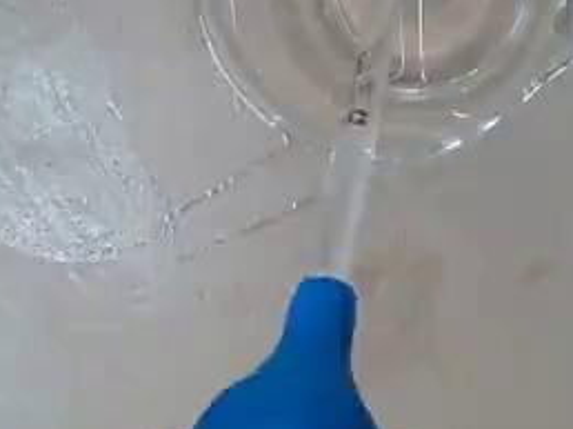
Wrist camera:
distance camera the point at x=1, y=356 38.7 cm
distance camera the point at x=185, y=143 34.4 cm
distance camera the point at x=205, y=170 34.5 cm
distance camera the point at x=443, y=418 35.1 cm
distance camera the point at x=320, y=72 32.5 cm
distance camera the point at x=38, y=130 35.6 cm
